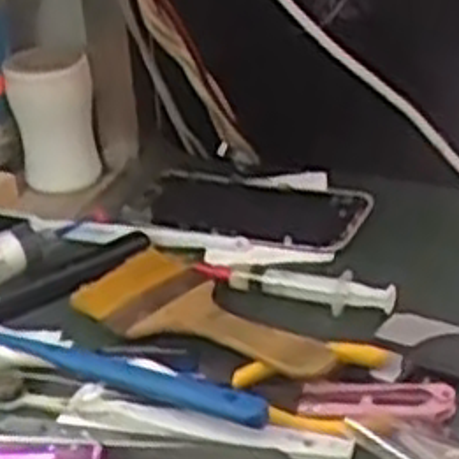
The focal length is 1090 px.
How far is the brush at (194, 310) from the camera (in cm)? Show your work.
Edges: (69, 298), (339, 363)
True span across the view: about 14.0 cm
Span in the image = sqrt((339 - 69)^2 + (363 - 298)^2) = 278 px
Depth = focal length * true span / span in the image = 1090 * 14.0 / 278 = 54.9 cm
